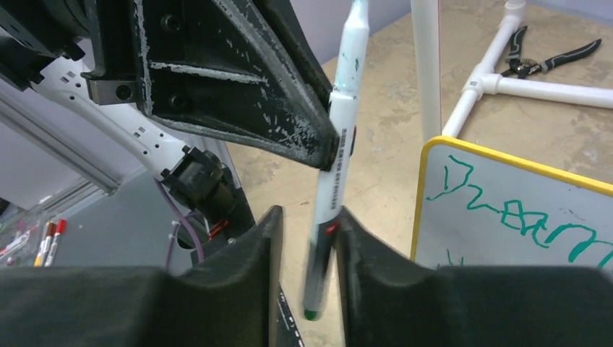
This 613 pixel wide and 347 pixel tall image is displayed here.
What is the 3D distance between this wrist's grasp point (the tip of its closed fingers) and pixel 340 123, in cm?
6.4

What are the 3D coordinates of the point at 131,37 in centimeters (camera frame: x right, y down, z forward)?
(-7.0, -5.5, 12.1)

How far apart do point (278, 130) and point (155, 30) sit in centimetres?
6.0

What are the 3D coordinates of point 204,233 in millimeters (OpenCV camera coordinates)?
(-194, 101, 564)

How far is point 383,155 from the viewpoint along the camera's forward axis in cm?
54.0

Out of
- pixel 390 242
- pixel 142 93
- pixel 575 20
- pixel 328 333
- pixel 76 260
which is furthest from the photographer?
pixel 76 260

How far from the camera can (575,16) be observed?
0.58 metres

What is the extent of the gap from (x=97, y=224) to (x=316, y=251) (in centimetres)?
75.6

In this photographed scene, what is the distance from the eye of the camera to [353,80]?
0.10 meters

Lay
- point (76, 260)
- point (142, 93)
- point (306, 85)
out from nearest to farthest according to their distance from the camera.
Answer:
point (306, 85) → point (142, 93) → point (76, 260)

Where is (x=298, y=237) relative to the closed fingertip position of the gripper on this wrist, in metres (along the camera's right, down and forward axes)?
(-0.020, 0.069, 0.354)

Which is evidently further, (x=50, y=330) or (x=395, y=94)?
(x=395, y=94)

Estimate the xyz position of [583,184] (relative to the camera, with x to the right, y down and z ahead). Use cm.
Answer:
(17.1, 0.4, 19.5)

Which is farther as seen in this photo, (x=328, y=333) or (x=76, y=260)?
(x=76, y=260)

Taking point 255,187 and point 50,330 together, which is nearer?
point 50,330

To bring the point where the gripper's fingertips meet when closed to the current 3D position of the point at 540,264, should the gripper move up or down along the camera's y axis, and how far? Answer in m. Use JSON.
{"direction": "down", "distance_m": 0.042}

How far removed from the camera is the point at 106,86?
122 mm

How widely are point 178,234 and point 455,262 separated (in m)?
0.48

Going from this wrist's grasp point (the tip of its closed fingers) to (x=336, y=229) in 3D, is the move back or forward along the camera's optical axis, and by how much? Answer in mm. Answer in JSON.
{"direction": "back", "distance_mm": 26}

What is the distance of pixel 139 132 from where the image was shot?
44.3cm

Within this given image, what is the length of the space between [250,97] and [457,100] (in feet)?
1.76

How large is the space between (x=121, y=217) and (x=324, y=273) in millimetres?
701

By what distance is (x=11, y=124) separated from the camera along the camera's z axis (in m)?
0.59

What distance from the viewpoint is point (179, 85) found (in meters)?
0.13

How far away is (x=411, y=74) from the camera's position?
639mm

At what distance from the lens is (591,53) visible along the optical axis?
517 mm

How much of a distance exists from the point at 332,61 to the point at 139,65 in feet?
2.30
